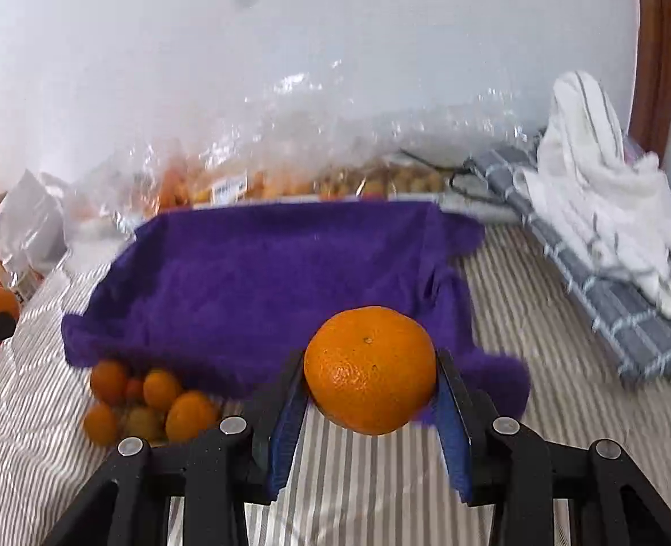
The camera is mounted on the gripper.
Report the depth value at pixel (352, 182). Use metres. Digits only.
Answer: 0.42
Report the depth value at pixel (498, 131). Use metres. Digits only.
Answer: 0.34
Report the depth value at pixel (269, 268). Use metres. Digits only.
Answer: 0.34
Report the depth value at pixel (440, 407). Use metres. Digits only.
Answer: 0.10
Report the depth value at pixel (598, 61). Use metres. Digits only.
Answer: 0.35
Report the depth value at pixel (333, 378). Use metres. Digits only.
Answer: 0.10
